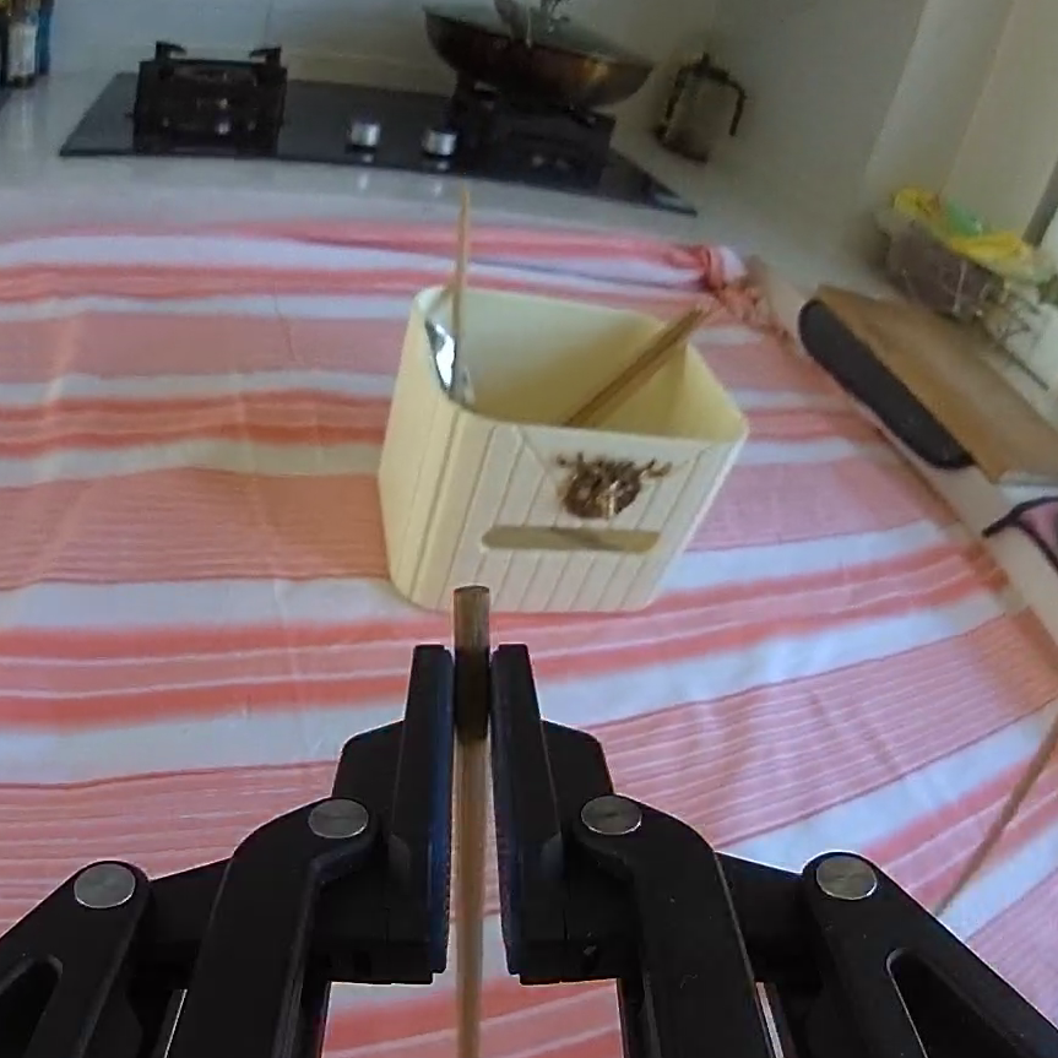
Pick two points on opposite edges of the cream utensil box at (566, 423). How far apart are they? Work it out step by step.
True size: about 17.6 cm
Edge pixels: (543, 611), (581, 303)
Size in pixels = sqrt((581 - 543)^2 + (611 - 303)^2) = 310 px
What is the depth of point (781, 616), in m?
0.441
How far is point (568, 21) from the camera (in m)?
0.880
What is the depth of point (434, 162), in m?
0.791
